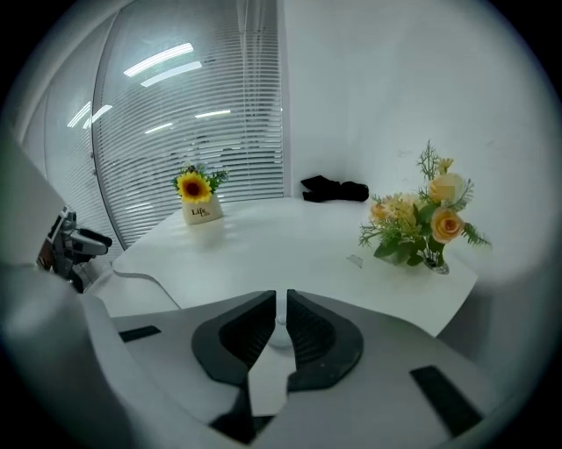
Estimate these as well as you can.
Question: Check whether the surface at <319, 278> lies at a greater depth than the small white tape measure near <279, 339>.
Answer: yes

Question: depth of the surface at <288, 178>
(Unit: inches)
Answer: 22.6

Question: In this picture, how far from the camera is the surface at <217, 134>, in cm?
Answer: 47.3

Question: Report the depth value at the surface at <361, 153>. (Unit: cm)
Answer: 46.8

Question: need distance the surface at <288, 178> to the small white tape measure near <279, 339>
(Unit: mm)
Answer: 567

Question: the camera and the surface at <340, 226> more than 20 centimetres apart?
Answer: yes

